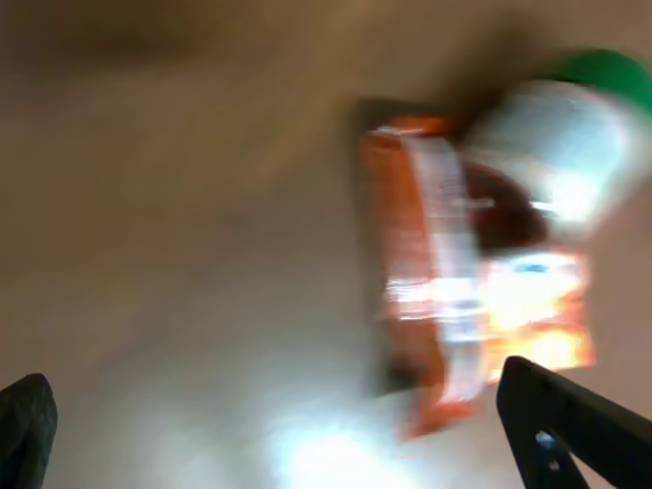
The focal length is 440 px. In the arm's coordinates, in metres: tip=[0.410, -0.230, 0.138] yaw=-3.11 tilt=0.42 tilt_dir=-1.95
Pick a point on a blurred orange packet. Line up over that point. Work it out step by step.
Blurred orange packet: at (448, 313)
Going straight down, the gripper lands at: (220, 294)
Offset right in the image ≈ 0.114 m
Offset up in the image ≈ -0.007 m
Image right, in the arm's axes = (cos(yaw), sin(yaw)) = (cos(-3.11), sin(-3.11)) = (-1.000, -0.032)
Image up, in the arm's axes = (-sin(yaw), cos(yaw)) = (0.032, -1.000)
Move = offset right * image right + offset up * image up = 0.114 * (-1.000, -0.032) + (-0.007) * (0.032, -1.000) = (-0.114, 0.003) m
Target = tip + move = (0.410, -0.230) + (-0.114, 0.003) = (0.296, -0.227) m
Distance to move = sqrt((-0.114)^2 + 0.003^2) = 0.114 m
Lined up before the move (within 0.02 m)? 0.114 >= 0.02, so no
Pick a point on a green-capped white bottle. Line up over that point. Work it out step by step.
Green-capped white bottle: at (576, 122)
Going straight down, the gripper lands at: (220, 294)
Offset right in the image ≈ 0.157 m
Offset up in the image ≈ 0.086 m
Image right, in the arm's axes = (cos(yaw), sin(yaw)) = (cos(-3.11), sin(-3.11)) = (-1.000, -0.032)
Image up, in the arm's axes = (-sin(yaw), cos(yaw)) = (0.032, -1.000)
Move = offset right * image right + offset up * image up = 0.157 * (-1.000, -0.032) + 0.086 * (0.032, -1.000) = (-0.154, -0.091) m
Target = tip + move = (0.410, -0.230) + (-0.154, -0.091) = (0.256, -0.321) m
Distance to move = sqrt((-0.154)^2 + (-0.091)^2) = 0.179 m
Lined up before the move (within 0.02 m)? 0.179 >= 0.02, so no
